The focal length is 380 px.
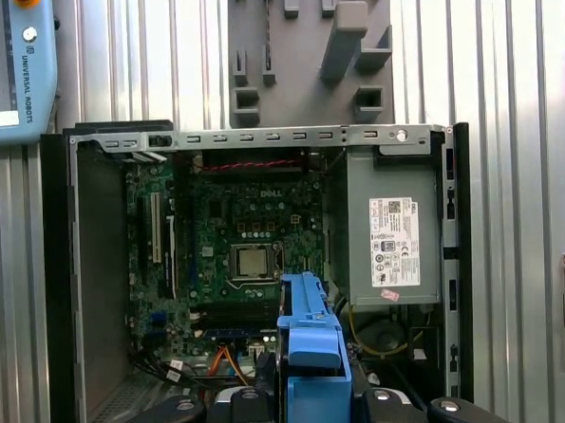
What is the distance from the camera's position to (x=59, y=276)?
0.312 metres

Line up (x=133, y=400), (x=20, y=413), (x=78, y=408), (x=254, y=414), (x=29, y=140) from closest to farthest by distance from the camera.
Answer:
(x=254, y=414), (x=78, y=408), (x=133, y=400), (x=29, y=140), (x=20, y=413)

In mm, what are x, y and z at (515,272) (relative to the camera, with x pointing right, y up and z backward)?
(304, -80, -482)

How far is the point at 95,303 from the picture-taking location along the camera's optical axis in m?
0.355

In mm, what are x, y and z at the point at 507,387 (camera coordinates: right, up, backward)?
(296, -231, -479)

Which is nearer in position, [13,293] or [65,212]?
[65,212]

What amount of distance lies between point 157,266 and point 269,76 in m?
0.271

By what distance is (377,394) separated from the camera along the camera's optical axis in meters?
0.112

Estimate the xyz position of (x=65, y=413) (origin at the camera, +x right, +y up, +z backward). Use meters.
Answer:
(-0.183, -0.170, -0.310)

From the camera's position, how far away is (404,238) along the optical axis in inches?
12.85

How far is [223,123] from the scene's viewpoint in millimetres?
485

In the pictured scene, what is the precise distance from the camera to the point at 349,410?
0.121 meters

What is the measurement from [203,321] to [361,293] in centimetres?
21.8

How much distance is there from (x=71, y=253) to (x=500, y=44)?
0.555 metres

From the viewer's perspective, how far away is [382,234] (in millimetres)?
327

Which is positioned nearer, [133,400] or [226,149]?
[226,149]

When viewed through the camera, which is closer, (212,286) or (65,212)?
(65,212)

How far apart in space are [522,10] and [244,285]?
50.6 centimetres

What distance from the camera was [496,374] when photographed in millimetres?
480

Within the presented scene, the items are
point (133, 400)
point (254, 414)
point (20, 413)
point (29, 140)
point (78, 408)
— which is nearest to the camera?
point (254, 414)

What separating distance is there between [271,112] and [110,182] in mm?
209

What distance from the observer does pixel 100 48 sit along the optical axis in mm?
488

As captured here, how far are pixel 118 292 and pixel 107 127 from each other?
19.4 centimetres
